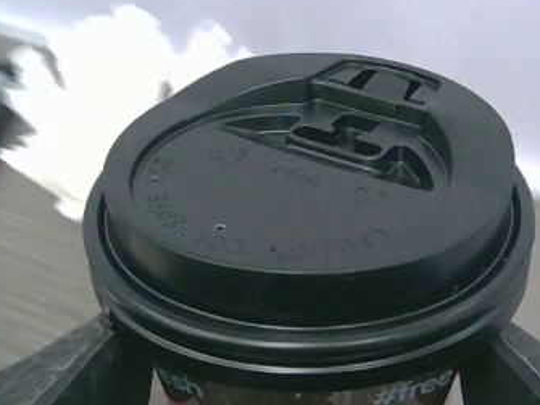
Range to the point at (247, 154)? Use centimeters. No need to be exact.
13
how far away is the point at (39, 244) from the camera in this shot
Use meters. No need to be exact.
0.62
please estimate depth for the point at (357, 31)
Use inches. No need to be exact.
25
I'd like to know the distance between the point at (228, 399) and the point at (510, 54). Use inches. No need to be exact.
21
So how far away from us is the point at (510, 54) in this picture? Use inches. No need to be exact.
23
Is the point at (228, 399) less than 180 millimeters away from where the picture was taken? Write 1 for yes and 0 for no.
1
